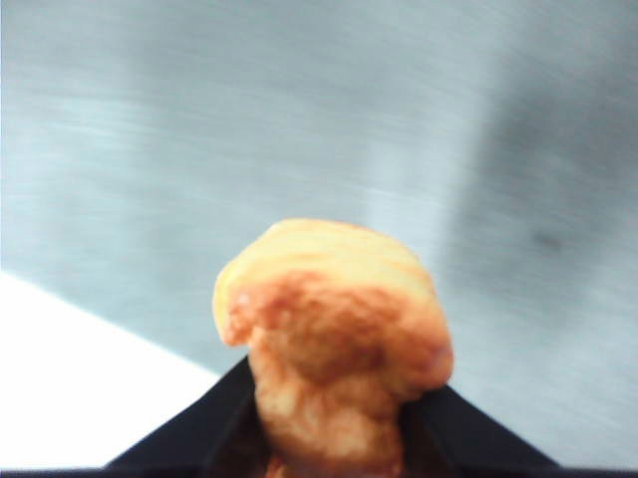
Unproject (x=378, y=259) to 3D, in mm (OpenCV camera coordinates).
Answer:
(11, 5, 93)

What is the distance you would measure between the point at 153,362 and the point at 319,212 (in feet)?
0.59

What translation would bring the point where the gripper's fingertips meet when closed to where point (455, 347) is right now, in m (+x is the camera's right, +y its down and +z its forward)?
(0.059, 0.022, 0.089)

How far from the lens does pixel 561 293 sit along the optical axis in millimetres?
186

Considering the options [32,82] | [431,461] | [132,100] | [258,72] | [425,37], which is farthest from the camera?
[32,82]

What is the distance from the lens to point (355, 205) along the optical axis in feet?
0.75

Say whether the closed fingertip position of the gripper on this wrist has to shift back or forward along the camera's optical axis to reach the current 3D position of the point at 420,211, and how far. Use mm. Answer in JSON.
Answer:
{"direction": "forward", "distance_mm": 88}

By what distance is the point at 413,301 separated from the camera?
83 millimetres

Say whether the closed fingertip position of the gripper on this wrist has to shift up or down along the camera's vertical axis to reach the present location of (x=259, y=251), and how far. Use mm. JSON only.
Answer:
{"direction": "up", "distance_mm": 27}

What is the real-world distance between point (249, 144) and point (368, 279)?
189 millimetres

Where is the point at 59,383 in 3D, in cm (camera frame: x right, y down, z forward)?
(-23.4, 12.8, 39.5)

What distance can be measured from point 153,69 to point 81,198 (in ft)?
0.40

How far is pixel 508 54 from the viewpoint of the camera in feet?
0.60

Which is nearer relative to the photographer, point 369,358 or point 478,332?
point 369,358

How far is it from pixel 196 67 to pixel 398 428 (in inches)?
9.48

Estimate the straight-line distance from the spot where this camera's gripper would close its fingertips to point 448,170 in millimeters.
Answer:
113

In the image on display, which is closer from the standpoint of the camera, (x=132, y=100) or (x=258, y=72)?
(x=258, y=72)

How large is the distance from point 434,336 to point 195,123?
232 millimetres

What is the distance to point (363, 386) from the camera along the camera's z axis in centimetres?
8.0

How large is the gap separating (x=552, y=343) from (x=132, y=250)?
269 millimetres

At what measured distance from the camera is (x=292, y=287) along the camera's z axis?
8.3 cm

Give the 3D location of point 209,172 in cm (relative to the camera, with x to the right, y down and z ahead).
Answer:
(-7.1, -4.0, 27.3)

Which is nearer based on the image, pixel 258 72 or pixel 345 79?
pixel 345 79

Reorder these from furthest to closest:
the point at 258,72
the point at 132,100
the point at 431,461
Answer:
the point at 132,100, the point at 258,72, the point at 431,461

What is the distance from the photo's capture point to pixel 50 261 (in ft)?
1.22

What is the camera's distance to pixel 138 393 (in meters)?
0.34

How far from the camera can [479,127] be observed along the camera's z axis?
7.58 inches
